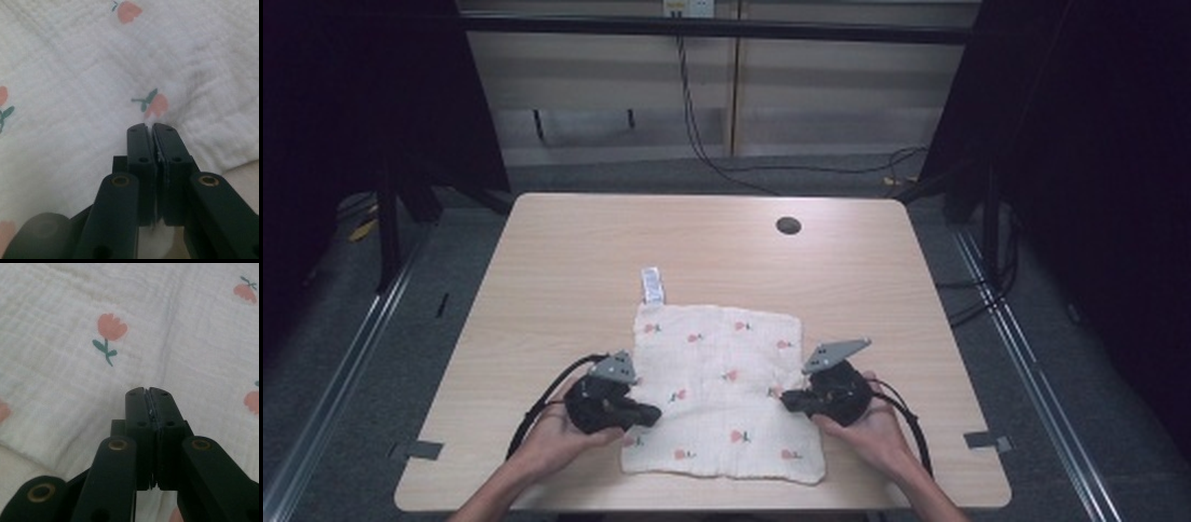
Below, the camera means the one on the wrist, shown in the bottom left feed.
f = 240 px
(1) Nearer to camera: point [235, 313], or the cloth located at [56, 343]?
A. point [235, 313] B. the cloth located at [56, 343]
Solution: B
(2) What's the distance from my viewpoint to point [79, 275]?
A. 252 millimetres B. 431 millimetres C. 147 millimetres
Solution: C
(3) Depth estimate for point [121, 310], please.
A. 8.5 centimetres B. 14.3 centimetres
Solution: B
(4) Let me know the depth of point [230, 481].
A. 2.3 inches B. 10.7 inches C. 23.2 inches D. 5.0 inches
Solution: A
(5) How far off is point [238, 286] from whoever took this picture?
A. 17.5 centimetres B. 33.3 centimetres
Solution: A
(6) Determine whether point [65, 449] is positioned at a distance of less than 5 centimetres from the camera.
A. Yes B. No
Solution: B
